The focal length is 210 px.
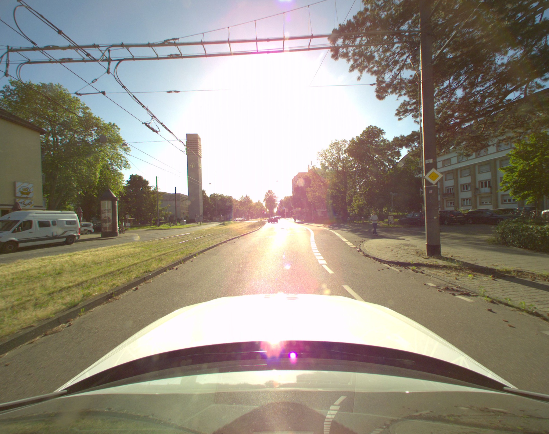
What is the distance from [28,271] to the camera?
5.96 m

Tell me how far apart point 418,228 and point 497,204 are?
34.0 m

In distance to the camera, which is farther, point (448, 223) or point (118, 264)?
point (448, 223)

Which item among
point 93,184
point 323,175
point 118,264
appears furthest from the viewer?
point 93,184

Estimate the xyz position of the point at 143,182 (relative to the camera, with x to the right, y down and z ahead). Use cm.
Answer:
(-4288, -1038, 6538)

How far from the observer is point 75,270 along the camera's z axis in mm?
5794

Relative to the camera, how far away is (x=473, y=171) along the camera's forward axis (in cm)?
4163

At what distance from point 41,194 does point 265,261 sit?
32555 millimetres

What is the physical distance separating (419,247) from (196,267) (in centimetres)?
870

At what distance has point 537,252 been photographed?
639 cm

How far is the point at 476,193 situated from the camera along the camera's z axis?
135 ft

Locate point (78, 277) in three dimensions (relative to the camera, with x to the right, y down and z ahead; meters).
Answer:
(-4.85, 1.49, 5.00)

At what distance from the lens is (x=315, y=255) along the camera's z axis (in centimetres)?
815

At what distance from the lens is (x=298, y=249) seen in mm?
9390

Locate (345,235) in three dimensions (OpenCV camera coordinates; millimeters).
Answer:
(5041, 1458, 15333)

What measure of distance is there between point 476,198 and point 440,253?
163ft

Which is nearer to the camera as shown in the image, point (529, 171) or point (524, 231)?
point (524, 231)

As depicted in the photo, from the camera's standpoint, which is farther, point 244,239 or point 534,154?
point 534,154

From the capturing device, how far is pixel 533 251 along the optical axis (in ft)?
21.6

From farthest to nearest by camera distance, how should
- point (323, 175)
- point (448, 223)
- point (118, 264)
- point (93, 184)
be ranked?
1. point (93, 184)
2. point (323, 175)
3. point (448, 223)
4. point (118, 264)

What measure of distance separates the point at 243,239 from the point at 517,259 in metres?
12.5

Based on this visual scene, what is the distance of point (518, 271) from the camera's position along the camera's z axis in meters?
5.01

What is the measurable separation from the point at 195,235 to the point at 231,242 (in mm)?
7373
